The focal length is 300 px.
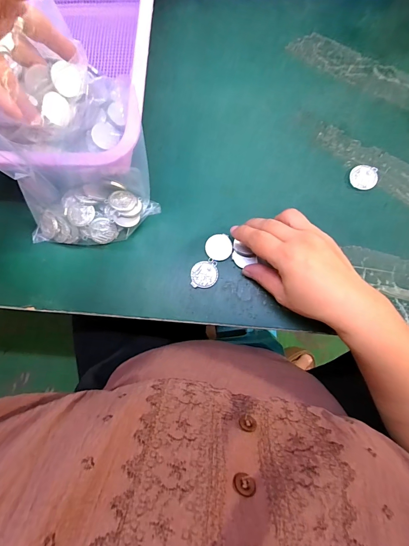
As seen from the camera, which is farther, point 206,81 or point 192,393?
point 206,81

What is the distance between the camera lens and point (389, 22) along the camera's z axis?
38.0cm

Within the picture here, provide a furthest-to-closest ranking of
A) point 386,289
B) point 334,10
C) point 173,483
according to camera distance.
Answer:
point 334,10 → point 386,289 → point 173,483

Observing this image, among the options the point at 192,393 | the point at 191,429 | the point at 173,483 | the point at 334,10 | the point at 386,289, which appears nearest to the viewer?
the point at 173,483

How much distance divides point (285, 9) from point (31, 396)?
52.4 cm

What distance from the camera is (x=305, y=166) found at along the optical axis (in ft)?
1.152

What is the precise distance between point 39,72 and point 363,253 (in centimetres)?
36.5

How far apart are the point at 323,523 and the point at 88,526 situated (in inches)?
4.90

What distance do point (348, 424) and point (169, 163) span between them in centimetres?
31.6

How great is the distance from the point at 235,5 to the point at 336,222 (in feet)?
1.065

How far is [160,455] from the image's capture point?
0.594 feet

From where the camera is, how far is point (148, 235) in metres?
0.348

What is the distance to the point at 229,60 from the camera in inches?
15.21

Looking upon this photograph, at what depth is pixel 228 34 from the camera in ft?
1.297

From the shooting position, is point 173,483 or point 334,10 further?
point 334,10

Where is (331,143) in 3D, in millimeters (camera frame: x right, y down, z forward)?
(148, -151, 354)

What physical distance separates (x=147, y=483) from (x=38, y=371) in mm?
1062

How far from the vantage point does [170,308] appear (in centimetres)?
32.8

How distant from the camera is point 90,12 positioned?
39.6 cm

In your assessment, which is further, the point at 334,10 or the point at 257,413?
the point at 334,10

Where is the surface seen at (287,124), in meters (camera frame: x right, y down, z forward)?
(0.100, -0.178, 0.364)

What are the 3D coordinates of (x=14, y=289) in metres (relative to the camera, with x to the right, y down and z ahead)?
(-0.213, 0.019, 0.341)

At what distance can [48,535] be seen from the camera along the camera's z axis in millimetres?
126
